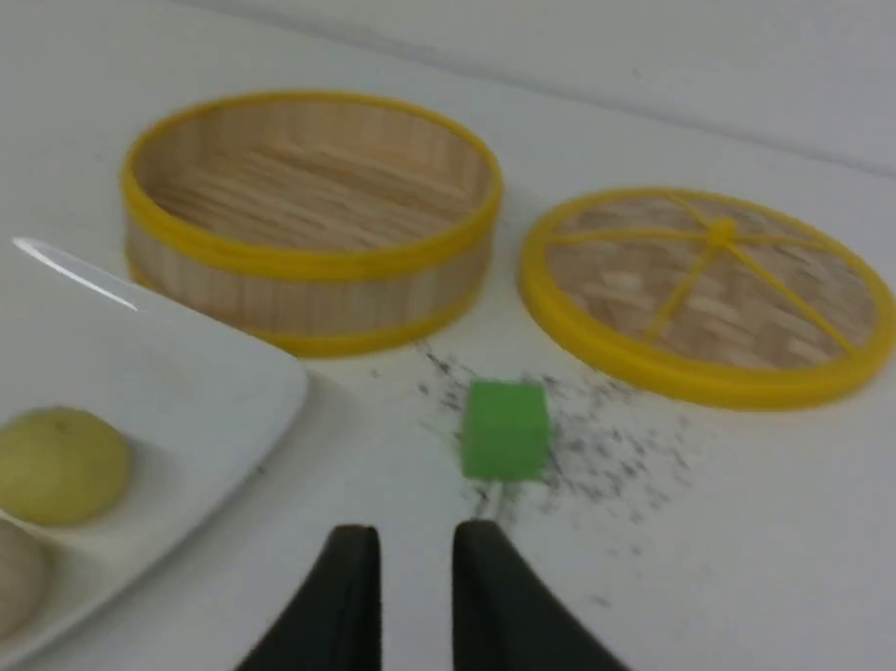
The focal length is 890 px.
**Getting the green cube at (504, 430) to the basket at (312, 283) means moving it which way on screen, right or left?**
Left.

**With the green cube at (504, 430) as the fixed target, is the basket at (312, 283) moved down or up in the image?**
Down.

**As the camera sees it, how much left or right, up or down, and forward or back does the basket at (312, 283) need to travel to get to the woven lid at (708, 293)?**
Right: 216 mm, down: 1 mm, forward: 50 mm.

